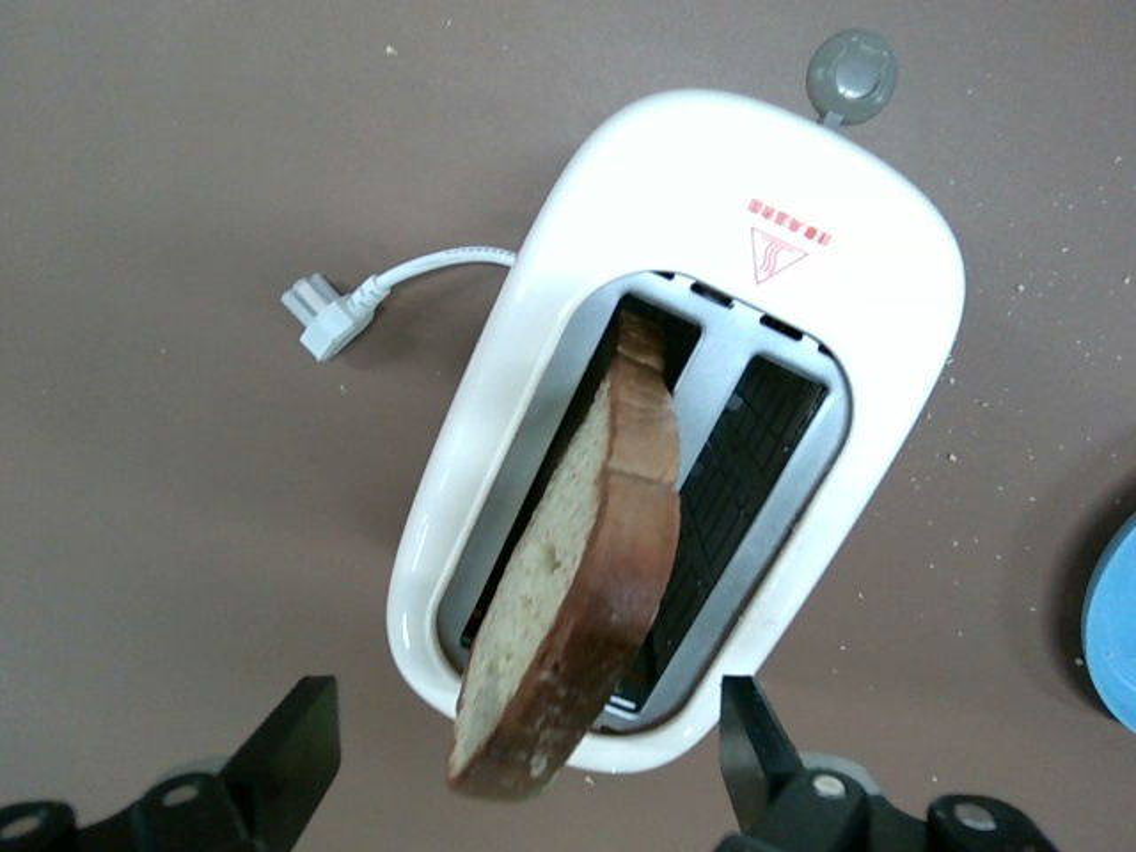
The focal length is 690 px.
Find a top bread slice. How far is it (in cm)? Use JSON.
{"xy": [574, 607], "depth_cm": 13.5}
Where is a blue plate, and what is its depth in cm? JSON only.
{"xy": [1110, 602], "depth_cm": 37.8}
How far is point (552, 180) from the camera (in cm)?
33.1
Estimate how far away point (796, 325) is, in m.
0.192
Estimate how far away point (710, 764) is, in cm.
43.7
